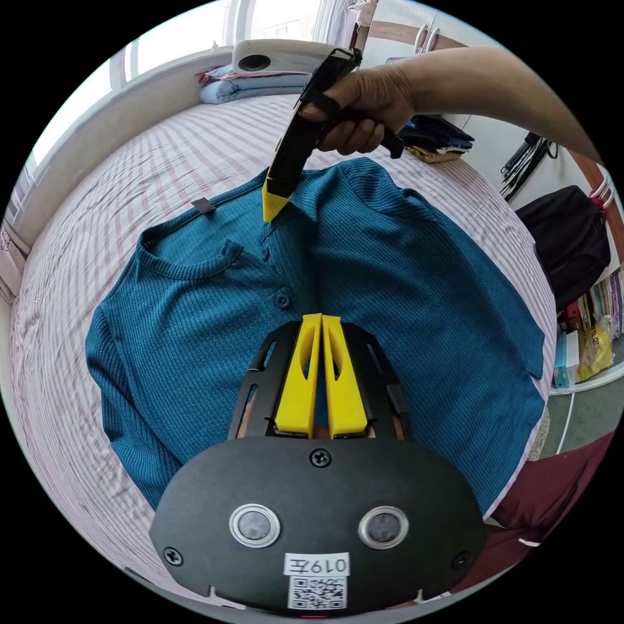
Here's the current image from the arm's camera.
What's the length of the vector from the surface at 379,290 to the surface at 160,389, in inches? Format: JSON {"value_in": 13.3}
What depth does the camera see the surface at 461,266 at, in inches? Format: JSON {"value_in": 9.9}
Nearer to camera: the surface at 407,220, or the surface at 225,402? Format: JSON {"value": "surface at 225,402"}
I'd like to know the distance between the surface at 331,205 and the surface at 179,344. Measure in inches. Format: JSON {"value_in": 12.8}
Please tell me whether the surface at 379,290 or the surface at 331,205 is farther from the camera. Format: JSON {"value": "surface at 331,205"}
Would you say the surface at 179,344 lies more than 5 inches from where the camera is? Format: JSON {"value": true}
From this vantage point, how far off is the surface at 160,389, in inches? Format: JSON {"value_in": 7.2}
